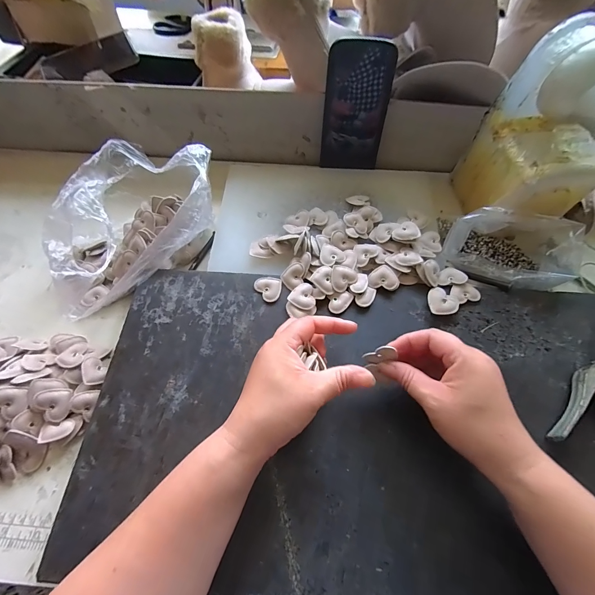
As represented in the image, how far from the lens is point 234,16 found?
468mm

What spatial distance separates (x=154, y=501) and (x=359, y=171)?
46.7cm

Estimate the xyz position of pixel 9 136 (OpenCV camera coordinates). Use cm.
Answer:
(-46.5, -26.0, 51.0)

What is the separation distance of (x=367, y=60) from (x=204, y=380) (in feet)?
1.387

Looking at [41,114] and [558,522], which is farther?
[41,114]

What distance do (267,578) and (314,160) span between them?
516mm

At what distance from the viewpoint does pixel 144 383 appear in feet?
1.074

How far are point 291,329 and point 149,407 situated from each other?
0.560 ft

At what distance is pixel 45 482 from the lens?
312 millimetres

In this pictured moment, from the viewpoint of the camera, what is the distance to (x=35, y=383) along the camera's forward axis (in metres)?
0.321

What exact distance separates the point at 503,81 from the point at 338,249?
263mm

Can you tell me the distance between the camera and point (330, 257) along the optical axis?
14.96 inches

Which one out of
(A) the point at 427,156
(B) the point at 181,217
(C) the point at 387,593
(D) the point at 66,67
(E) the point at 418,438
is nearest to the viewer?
(C) the point at 387,593

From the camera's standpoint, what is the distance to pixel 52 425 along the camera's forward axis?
0.320m

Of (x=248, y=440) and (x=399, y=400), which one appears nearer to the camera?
(x=248, y=440)

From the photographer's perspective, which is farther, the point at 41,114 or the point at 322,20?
the point at 41,114

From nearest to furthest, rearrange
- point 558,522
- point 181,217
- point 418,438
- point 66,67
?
point 558,522
point 418,438
point 181,217
point 66,67

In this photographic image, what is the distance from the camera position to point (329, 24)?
16.24 inches

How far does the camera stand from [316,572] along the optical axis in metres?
0.257

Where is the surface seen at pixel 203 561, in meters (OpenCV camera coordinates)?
(-0.066, 0.187, 0.224)

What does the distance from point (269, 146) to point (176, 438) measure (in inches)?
17.01

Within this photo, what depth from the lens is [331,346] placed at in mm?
343

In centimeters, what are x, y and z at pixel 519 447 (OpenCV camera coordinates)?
(16.0, 10.8, 22.8)
